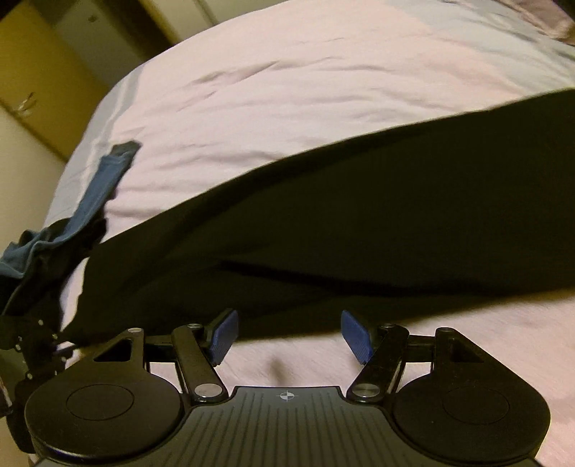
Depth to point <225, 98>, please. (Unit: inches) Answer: Approx. 18.0 inches
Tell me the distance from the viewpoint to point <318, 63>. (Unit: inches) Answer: Approx. 15.9 inches
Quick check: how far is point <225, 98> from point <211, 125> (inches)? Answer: Approx. 3.1 inches
